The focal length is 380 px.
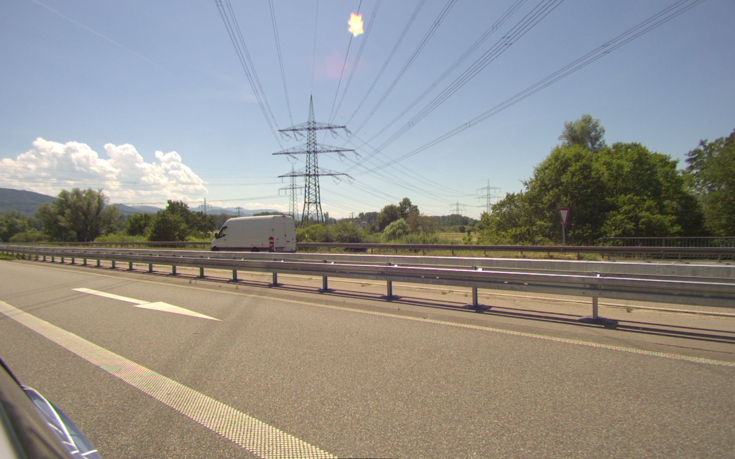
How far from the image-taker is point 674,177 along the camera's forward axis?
111 feet

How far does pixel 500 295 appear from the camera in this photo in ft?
27.7

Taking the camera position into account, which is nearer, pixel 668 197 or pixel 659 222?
pixel 659 222

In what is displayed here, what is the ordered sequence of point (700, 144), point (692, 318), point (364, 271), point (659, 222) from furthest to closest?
1. point (700, 144)
2. point (659, 222)
3. point (364, 271)
4. point (692, 318)

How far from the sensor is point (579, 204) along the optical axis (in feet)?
120

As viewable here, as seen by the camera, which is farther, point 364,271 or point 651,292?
point 364,271

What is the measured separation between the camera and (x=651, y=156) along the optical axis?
35498 millimetres

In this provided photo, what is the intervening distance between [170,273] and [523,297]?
1245cm

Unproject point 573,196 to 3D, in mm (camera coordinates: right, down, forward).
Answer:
(18908, -2797, 34106)

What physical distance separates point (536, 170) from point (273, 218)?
91.0 feet

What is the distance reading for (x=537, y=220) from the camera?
42.3 metres

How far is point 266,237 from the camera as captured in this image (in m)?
21.7

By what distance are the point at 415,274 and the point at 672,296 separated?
411 centimetres

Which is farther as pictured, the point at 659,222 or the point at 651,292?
the point at 659,222

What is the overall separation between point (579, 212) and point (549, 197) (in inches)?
114

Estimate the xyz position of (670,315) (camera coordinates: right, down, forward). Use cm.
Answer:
(509, 140, 630)

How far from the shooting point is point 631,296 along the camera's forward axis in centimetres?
557

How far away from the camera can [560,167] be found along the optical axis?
36.5 metres

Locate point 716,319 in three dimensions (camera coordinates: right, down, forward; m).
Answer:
(5.49, 1.37, 5.92)

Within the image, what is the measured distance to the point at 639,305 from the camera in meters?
7.00

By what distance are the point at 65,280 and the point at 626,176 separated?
42.5 m

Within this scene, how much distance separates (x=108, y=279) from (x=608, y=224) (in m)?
35.3

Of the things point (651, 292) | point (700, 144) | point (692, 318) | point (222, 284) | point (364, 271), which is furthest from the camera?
point (700, 144)
